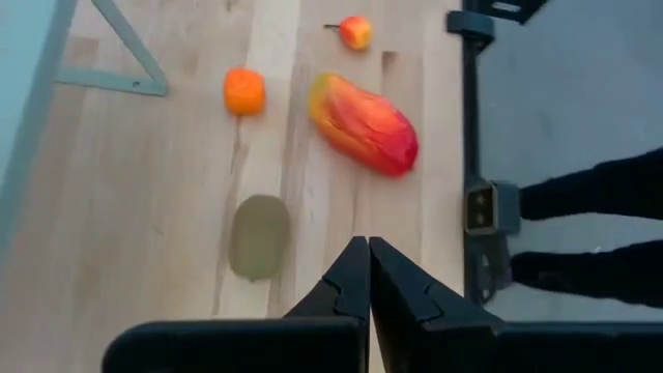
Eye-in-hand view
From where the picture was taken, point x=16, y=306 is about 0.267 m away.
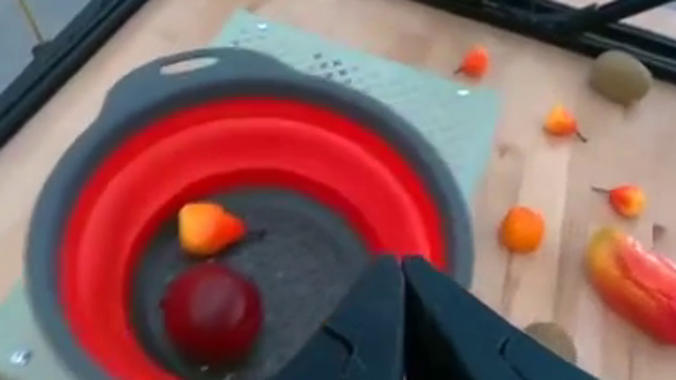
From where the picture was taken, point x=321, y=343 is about 0.071 m away.
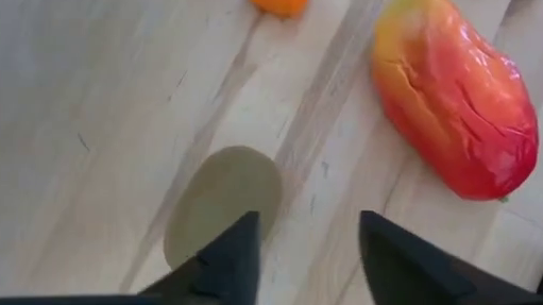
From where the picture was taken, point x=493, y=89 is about 0.163 m away.
